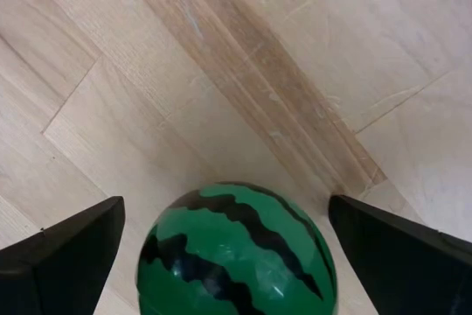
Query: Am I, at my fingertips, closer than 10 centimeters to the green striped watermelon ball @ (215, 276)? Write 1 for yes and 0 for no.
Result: 1
